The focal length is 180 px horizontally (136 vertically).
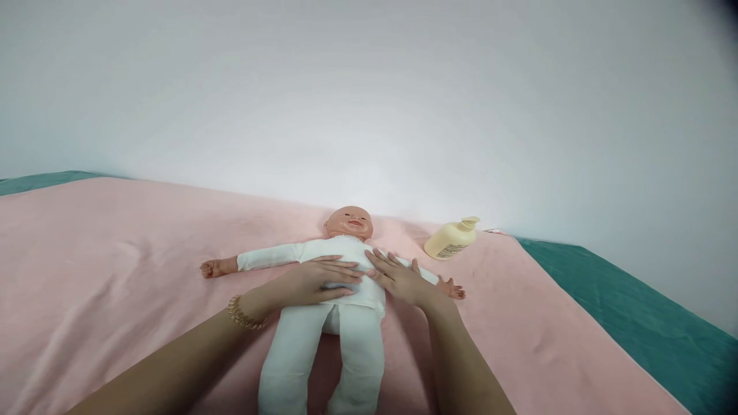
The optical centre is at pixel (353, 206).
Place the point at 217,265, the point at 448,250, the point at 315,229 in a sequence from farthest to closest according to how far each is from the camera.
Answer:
the point at 315,229
the point at 448,250
the point at 217,265

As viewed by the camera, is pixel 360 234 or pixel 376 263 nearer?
pixel 376 263

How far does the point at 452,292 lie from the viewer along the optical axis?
35.9 centimetres

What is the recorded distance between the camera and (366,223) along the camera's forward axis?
0.409 meters

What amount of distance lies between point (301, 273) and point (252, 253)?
0.447 ft

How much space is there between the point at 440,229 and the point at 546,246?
0.548 metres

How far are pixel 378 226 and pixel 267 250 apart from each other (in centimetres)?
31.5

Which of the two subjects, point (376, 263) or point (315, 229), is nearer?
point (376, 263)

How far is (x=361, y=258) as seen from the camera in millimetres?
362

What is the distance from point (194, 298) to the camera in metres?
0.291

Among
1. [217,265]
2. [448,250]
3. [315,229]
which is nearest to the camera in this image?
[217,265]

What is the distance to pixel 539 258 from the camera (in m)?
0.557

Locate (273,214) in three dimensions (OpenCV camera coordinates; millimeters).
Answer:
(-218, 29, 497)

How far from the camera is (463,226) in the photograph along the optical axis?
15.46 inches

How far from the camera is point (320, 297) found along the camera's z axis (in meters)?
0.262

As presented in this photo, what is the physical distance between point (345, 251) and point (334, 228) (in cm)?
7.1

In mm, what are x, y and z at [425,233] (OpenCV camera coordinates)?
(227, 111, 566)

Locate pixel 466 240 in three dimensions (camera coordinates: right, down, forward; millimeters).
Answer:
(248, 99, 397)

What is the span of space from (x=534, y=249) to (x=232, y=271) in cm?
86.4

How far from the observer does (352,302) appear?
26.9cm

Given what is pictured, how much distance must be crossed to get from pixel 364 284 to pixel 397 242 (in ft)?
0.723

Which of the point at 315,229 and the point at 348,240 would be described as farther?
the point at 315,229

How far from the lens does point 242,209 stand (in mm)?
493
